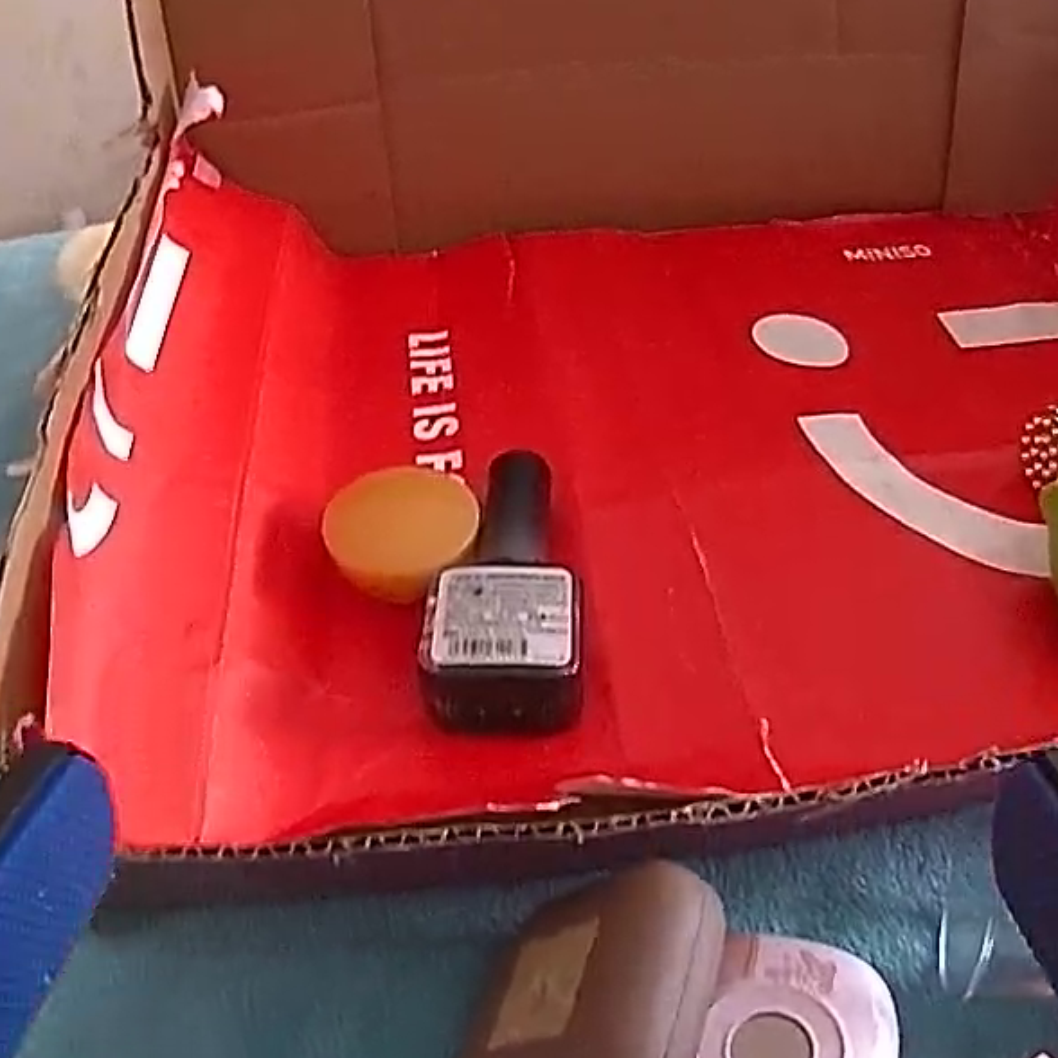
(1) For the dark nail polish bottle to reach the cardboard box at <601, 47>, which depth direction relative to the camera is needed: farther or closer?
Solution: Farther
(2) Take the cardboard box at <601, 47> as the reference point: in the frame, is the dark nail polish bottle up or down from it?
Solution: Down
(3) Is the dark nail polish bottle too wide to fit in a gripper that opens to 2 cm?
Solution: Yes
